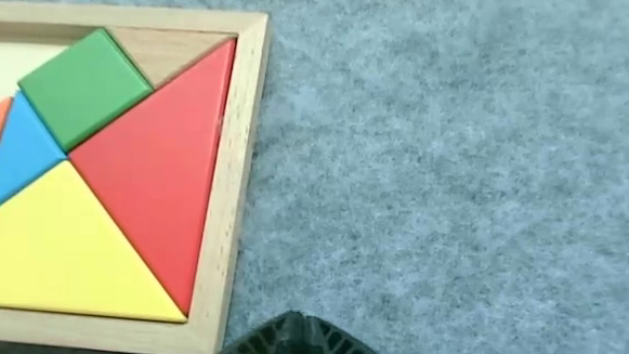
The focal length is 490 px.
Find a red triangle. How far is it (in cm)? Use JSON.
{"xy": [147, 164], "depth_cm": 15.6}
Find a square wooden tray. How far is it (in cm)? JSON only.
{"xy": [13, 28], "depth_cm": 17.6}
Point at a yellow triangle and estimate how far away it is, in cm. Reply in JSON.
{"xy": [54, 252], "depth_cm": 14.8}
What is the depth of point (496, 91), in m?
0.170
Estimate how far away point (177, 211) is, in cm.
15.1
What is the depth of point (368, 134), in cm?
16.6
